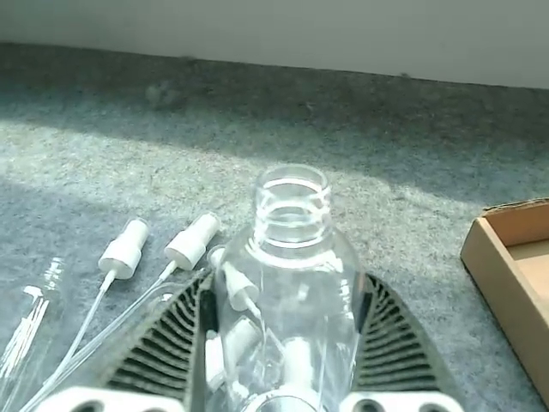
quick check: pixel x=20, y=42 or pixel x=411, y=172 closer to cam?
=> pixel x=411, y=172
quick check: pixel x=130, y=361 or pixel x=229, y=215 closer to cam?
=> pixel x=130, y=361
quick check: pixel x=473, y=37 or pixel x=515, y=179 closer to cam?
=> pixel x=515, y=179
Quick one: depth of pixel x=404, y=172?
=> 318 mm
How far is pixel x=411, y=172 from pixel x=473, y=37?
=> 158 mm
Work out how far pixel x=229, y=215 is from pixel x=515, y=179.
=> 226 mm
